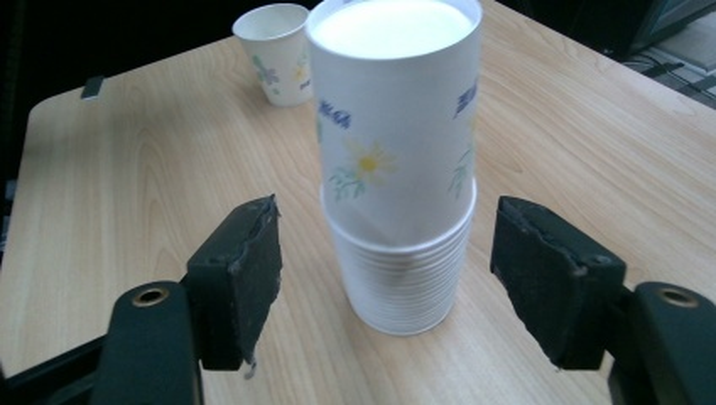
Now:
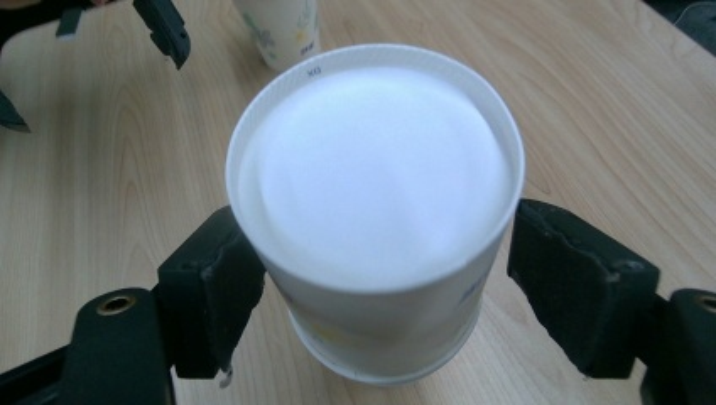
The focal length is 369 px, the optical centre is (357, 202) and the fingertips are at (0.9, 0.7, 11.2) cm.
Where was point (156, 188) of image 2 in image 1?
[178, 202]
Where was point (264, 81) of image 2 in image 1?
[269, 114]
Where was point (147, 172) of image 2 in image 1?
[169, 191]
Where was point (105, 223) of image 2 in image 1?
[131, 236]
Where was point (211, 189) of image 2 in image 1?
[229, 199]
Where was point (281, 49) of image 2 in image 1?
[284, 85]
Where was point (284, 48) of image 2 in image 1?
[286, 83]
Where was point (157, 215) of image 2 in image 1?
[181, 223]
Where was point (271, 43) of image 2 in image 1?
[275, 79]
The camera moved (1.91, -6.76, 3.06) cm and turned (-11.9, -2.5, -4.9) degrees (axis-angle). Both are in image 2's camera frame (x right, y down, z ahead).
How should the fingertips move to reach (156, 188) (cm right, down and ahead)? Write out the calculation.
In image 1: (178, 202)
Lens distortion: small
Without the rotation = (178, 202) rotated by (11.9, 2.5, 4.9) degrees = (197, 110)
Parallax in y = 110 − 188 = -78 px
Pixels from centre = 110 − 202 = -92 px
Depth = (focal length × move down − pixels from centre × move ahead) ÷ parallax = (369 × (-6.76) − (-92) × 3.06) ÷ (-78) = (-2494.44 − (-281.52)) ÷ (-78) = -2212.92 ÷ (-78) = 28.4 cm
Right of the camera ≈ -15.7 cm
Down from the camera ≈ -1.1 cm
Offset = (right, down, depth) − fingertips = (-15.7, -1.1, 28.4) − (0.9, 0.7, 11.2) = (-16.6, -1.8, 17.2) cm
If I closed now, would that point be between the fingertips? no
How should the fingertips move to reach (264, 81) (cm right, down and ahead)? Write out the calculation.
In image 1: (269, 114)
Lens distortion: small
Without the rotation = (269, 114) rotated by (11.9, 2.5, 4.9) degrees = (292, 22)
Parallax in y = 22 − 81 = -59 px
Pixels from centre = 22 − 202 = -180 px
Depth = (focal length × move down − pixels from centre × move ahead) ÷ parallax = (369 × (-6.76) − (-180) × 3.06) ÷ (-59) = (-2494.44 − (-550.8)) ÷ (-59) = -1943.64 ÷ (-59) = 32.9 cm
Right of the camera = (x − centre x) × depth ÷ focal length = (264 − 357) × 32.9 ÷ 369 = -8.3 cm
Down from the camera = (y − centre y) × depth ÷ focal length = (81 − 202) × 32.9 ÷ 369 = -10.8 cm
Offset = (right, down, depth) − fingertips = (-8.3, -10.8, 32.9) − (0.9, 0.7, 11.2) = (-9.2, -11.5, 21.7) cm
If I closed now, would that point be between the fingertips? no
